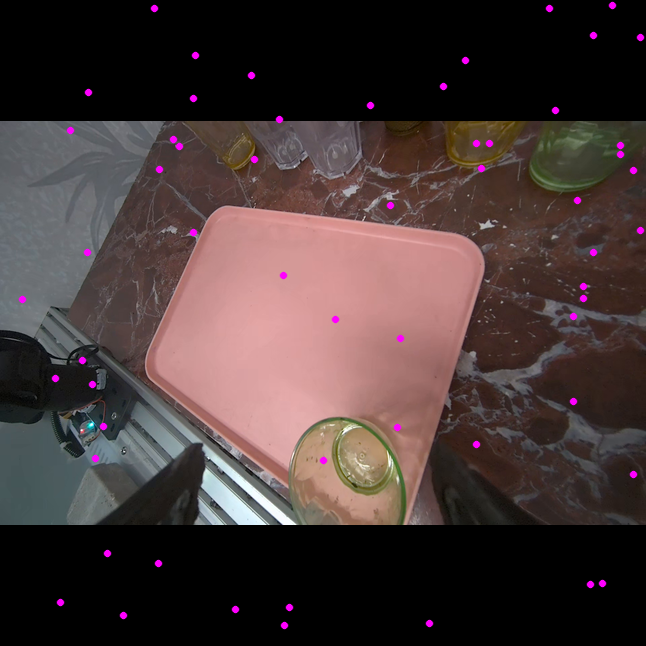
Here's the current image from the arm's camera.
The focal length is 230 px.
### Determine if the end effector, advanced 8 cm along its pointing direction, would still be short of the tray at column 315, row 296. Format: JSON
{"estimate": true}

